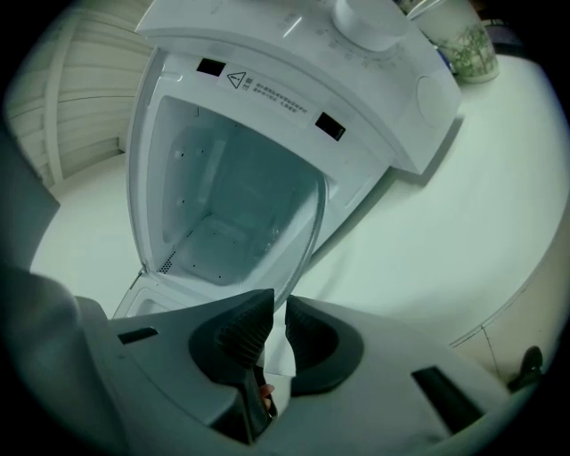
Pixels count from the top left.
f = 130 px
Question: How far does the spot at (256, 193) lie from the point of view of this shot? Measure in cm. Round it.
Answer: About 35cm.

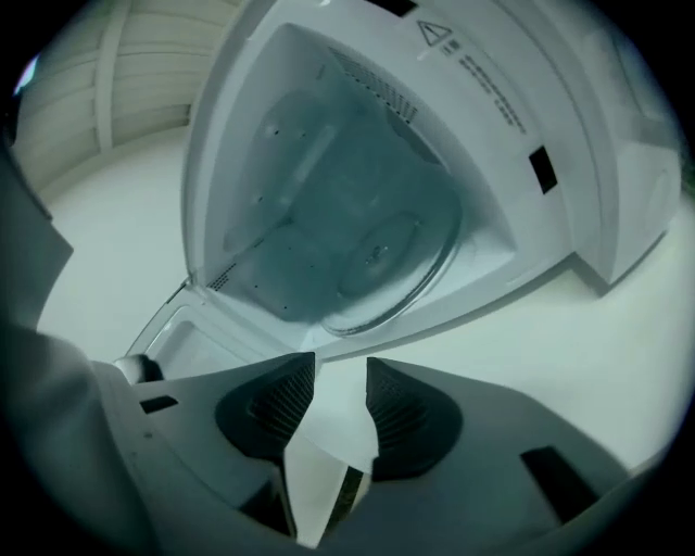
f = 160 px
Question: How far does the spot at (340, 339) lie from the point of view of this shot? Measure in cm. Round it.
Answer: About 21cm.

